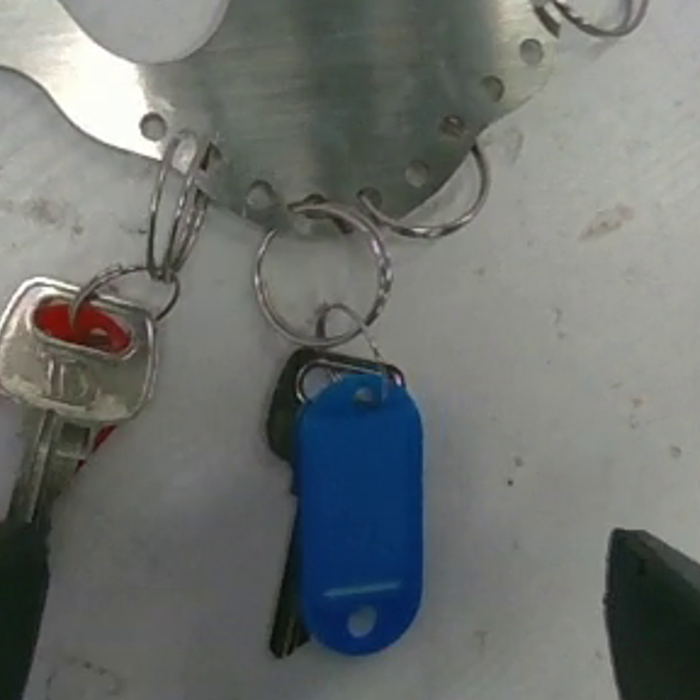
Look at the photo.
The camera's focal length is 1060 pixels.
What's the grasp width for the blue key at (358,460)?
2.1 centimetres
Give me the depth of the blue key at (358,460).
17.2 centimetres
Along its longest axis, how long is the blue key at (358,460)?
4.8 centimetres
